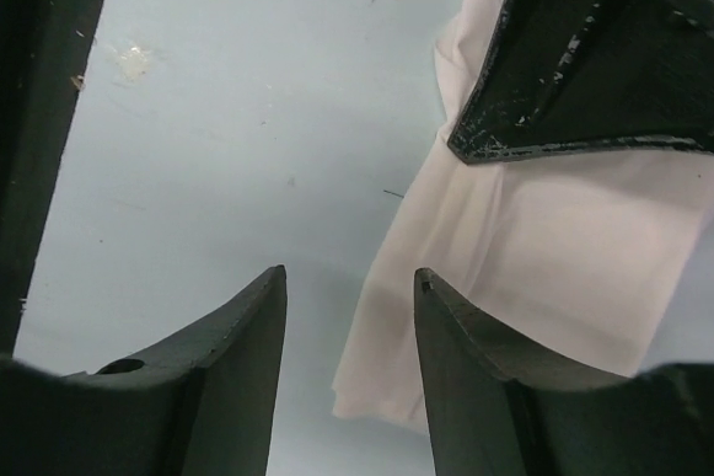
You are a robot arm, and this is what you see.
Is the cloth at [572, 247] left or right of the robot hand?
right
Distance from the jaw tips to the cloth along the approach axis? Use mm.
32 mm
